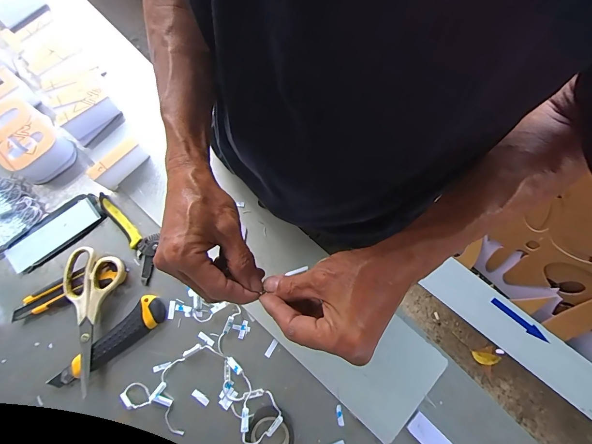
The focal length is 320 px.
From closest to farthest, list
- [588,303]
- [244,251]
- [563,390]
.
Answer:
[244,251]
[588,303]
[563,390]

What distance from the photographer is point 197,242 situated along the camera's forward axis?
10.18 inches

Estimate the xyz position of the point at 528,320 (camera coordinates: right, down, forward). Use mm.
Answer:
(828, 351, 1154)

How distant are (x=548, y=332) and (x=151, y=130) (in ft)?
4.548

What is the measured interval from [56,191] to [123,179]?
0.348 ft

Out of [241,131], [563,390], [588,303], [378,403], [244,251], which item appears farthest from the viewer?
[563,390]

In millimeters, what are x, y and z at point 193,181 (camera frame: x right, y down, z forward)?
(-87, -35, 274)

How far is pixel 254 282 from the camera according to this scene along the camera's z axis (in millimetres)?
287

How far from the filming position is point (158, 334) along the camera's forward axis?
45.5 cm

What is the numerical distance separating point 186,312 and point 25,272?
24.1 centimetres

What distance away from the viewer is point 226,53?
0.264 metres

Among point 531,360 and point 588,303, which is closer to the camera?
point 588,303

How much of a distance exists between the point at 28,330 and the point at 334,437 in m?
0.444

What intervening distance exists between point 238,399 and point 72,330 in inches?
9.82

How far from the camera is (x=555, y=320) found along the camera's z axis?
111.5cm

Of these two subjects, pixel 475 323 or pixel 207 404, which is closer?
pixel 207 404

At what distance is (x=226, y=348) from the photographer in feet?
1.472

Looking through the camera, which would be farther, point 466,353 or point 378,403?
point 466,353

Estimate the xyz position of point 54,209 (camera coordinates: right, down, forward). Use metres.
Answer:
(-0.370, -0.019, 0.495)

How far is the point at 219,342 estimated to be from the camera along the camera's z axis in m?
0.450

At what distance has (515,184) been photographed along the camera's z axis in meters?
0.273

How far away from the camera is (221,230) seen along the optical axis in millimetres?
274

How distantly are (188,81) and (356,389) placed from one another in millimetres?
423
